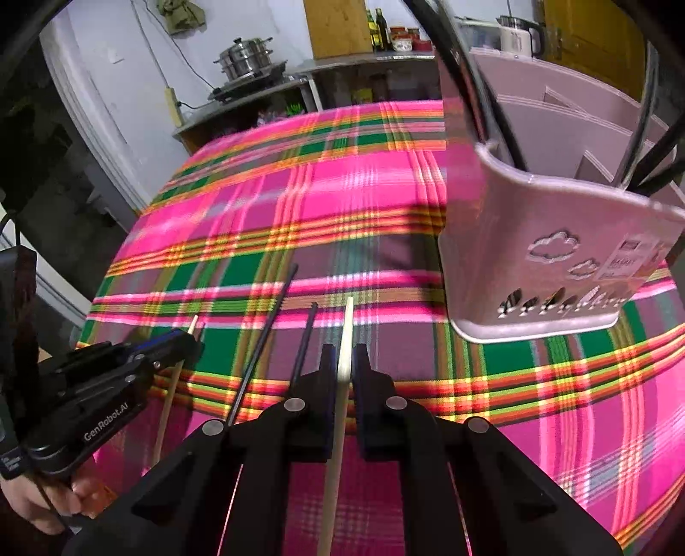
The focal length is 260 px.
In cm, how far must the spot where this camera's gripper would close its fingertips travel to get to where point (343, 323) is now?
4.2

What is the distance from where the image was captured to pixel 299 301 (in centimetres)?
18.7

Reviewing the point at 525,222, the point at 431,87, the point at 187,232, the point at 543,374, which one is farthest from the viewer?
the point at 431,87

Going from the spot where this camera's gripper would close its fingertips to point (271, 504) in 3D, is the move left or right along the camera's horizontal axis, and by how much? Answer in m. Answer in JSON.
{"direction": "left", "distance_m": 0.016}

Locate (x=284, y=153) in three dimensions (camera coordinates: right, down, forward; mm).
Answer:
(-80, -191, 335)

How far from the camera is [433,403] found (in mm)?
128

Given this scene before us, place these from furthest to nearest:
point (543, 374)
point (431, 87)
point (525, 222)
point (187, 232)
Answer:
1. point (431, 87)
2. point (187, 232)
3. point (543, 374)
4. point (525, 222)

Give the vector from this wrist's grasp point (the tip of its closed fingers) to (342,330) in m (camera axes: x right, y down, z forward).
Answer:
(0.000, -0.009, 0.037)

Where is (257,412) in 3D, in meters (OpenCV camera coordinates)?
(-0.053, 0.079, 0.148)

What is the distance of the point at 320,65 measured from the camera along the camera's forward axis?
2.654ft

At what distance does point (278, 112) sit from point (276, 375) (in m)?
1.221

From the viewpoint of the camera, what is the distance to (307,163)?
298mm

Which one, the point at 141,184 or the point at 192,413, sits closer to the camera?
the point at 192,413

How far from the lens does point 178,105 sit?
0.909 m

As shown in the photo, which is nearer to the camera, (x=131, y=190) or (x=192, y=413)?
(x=192, y=413)

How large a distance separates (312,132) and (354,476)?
1.425 ft

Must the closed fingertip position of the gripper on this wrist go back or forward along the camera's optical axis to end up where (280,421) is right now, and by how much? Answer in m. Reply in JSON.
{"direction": "back", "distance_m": 0.060}

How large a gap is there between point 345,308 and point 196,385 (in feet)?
0.417

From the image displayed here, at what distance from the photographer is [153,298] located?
0.232 meters

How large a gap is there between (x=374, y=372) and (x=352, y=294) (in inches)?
3.42

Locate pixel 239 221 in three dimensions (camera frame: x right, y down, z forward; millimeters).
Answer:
(-108, -71, 261)

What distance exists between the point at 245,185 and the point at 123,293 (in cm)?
21.6

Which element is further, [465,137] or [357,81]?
[357,81]

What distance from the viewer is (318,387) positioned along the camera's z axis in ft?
0.290

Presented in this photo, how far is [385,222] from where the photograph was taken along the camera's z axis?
21.0 cm

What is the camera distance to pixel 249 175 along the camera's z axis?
321 millimetres

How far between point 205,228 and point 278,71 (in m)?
1.180
